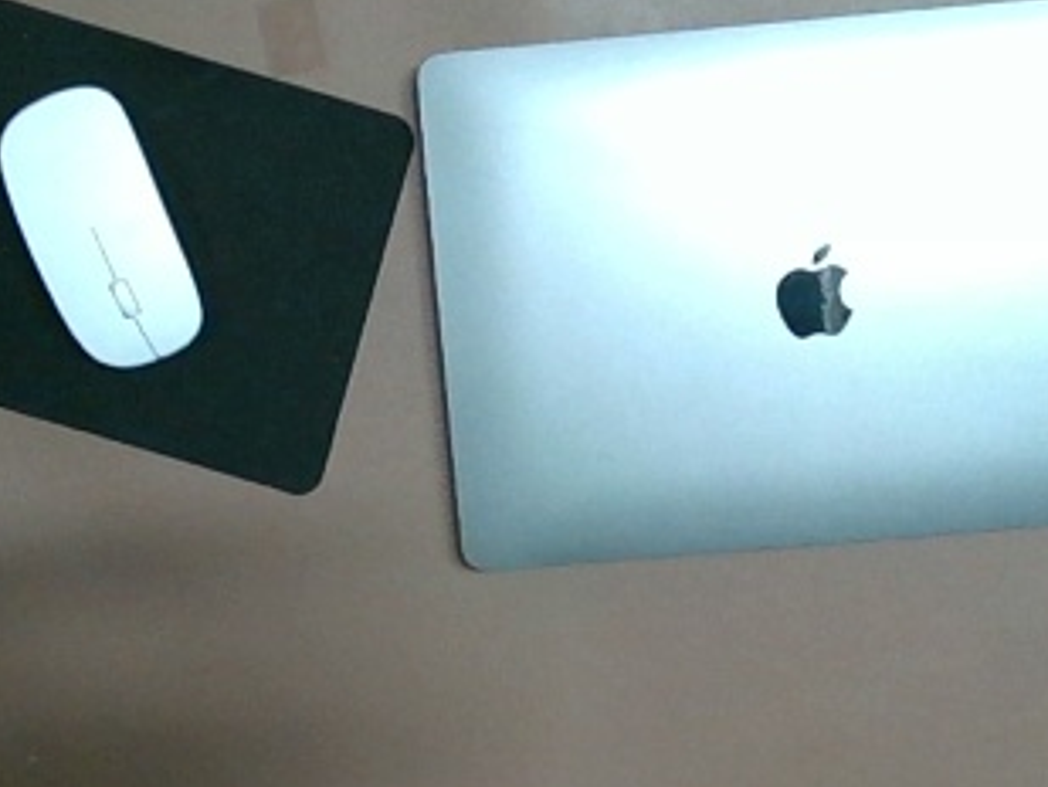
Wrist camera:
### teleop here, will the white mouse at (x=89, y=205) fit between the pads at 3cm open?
Nope.

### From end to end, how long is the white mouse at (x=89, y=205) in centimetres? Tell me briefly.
About 11.0cm, I think.

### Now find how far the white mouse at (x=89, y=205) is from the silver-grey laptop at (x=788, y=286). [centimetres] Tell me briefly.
28.2cm

